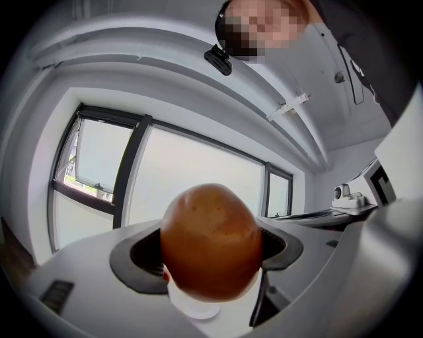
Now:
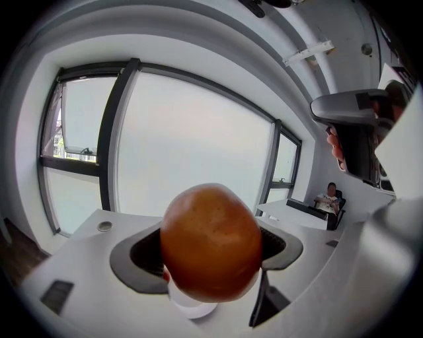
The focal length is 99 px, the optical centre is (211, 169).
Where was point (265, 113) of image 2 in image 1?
[255, 159]
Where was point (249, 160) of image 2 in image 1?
[244, 199]
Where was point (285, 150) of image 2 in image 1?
[276, 188]
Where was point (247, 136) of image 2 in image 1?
[241, 179]
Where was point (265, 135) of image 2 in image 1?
[257, 176]
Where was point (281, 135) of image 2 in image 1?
[272, 174]
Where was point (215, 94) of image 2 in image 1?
[213, 146]
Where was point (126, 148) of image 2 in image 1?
[139, 191]
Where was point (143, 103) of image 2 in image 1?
[155, 155]
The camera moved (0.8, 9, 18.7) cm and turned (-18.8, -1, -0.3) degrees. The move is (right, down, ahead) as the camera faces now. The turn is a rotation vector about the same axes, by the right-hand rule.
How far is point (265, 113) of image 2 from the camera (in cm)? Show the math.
In image 1: (255, 159)
Lens distortion: too large to triangulate
Estimated depth ≈ 100.9 cm
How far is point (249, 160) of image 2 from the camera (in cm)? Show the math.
In image 1: (244, 199)
Lens distortion: small
Without the rotation = (244, 199) rotated by (18.8, 1, 0.3) degrees = (244, 166)
Disparity in y = 166 − 160 = 6 px, too small to triangulate
Estimated depth ≈ 110.4 cm
